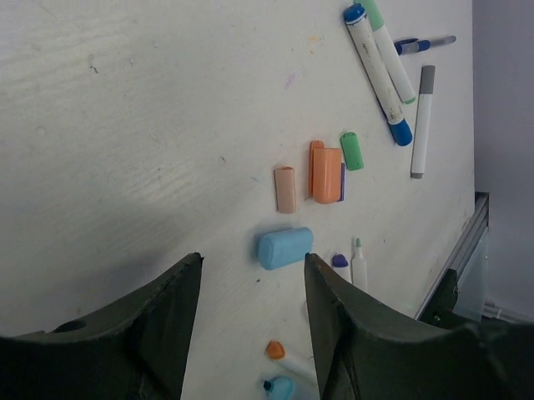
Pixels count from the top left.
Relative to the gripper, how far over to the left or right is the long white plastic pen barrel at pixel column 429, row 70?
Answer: Approximately 178 mm to the right.
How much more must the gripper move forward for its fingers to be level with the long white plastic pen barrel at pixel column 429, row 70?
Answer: That'd be 254 mm.
